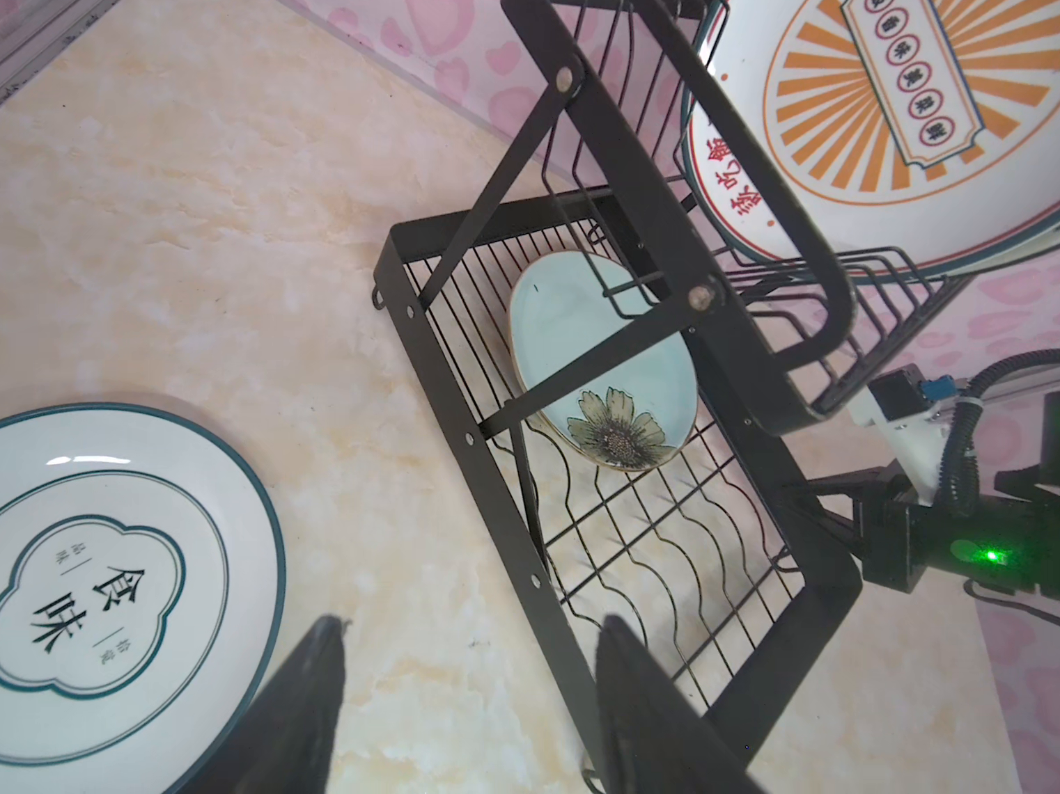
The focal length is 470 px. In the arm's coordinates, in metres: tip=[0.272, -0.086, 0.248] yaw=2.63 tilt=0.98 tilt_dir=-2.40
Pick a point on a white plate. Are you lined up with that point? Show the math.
White plate: pixel (49, 586)
Where the gripper would land if it went straight down: (301, 624)
Gap right in the image ~ -0.130 m
Gap up in the image ~ 0.019 m
Image right, in the arm's axes = (cos(yaw), sin(yaw)) = (cos(2.63), sin(2.63)) = (-0.872, 0.490)
Image up, in the arm's axes = (-sin(yaw), cos(yaw)) = (-0.490, -0.872)
Move = gap right * image right + gap up * image up = -0.130 * (-0.872, 0.490) + 0.019 * (-0.490, -0.872) = (0.104, -0.080) m
Goal = tip + move = (0.272, -0.086) + (0.104, -0.080) = (0.376, -0.166) m
Distance to move = sqrt(0.104**2 + (-0.080)**2) = 0.131 m
Lined up (within 0.02 m)? 0.131 >= 0.02, so no
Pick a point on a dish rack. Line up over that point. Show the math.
Dish rack: pixel (695, 545)
Where the gripper would land if it went straight down: (301, 624)
Gap right in the image ~ 0.346 m
Gap up in the image ~ 0.056 m
Image right, in the arm's axes = (cos(yaw), sin(yaw)) = (cos(2.63), sin(2.63)) = (-0.872, 0.490)
Image up, in the arm's axes = (-sin(yaw), cos(yaw)) = (-0.490, -0.872)
Move = gap right * image right + gap up * image up = 0.346 * (-0.872, 0.490) + 0.056 * (-0.490, -0.872) = (-0.329, 0.121) m
Goal = tip + move = (0.272, -0.086) + (-0.329, 0.121) = (-0.057, 0.035) m
Distance to move = sqrt((-0.329)**2 + 0.121**2) = 0.351 m
Lined up before the move (within 0.02 m)? 0.351 >= 0.02, so no
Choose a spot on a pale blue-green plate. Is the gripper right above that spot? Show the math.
Pale blue-green plate: pixel (625, 418)
Where the gripper would land if it went straight down: (301, 624)
Gap right in the image ~ 0.251 m
Gap up in the image ~ 0.149 m
Image right, in the arm's axes = (cos(yaw), sin(yaw)) = (cos(2.63), sin(2.63)) = (-0.872, 0.490)
Image up, in the arm's axes = (-sin(yaw), cos(yaw)) = (-0.490, -0.872)
Move = gap right * image right + gap up * image up = 0.251 * (-0.872, 0.490) + 0.149 * (-0.490, -0.872) = (-0.292, -0.007) m
Goal = tip + move = (0.272, -0.086) + (-0.292, -0.007) = (-0.020, -0.093) m
Distance to move = sqrt((-0.292)**2 + (-0.007)**2) = 0.292 m
Lined up (within 0.02 m)? 0.292 >= 0.02, so no
